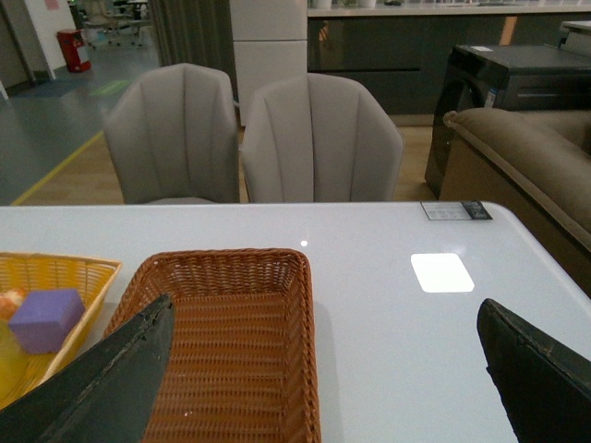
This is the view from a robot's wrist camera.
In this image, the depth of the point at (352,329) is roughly 515 mm.
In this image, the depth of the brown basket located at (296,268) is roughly 530 mm.
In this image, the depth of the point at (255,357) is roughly 464 mm.
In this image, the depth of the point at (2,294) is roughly 516 mm.
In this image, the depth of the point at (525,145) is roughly 1208 mm.
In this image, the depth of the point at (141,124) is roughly 1250 mm.
